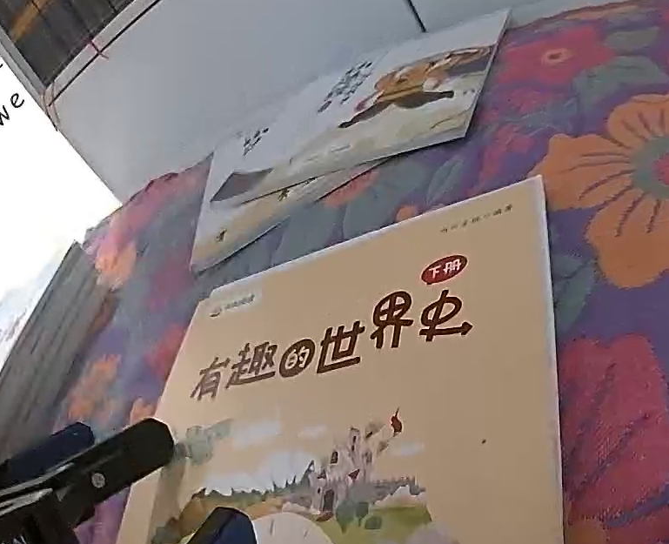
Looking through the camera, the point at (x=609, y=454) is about 4 inches away.
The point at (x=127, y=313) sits 13 inches from the camera.
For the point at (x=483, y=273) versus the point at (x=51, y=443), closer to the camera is the point at (x=483, y=273).
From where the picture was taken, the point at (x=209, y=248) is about 12 inches away.
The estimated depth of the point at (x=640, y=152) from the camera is 7 inches.
